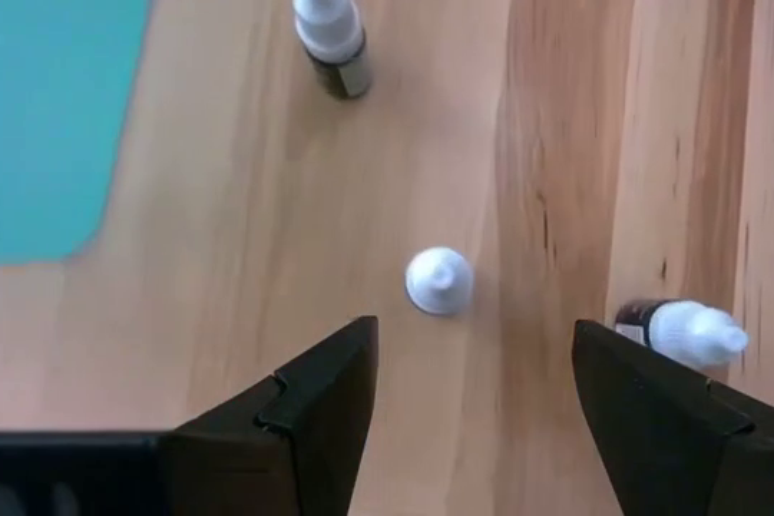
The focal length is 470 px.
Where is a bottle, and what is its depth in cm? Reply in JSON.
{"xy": [328, 26], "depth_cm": 12.1}
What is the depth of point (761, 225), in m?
0.158
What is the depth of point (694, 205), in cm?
15.7
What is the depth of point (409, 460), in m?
0.147
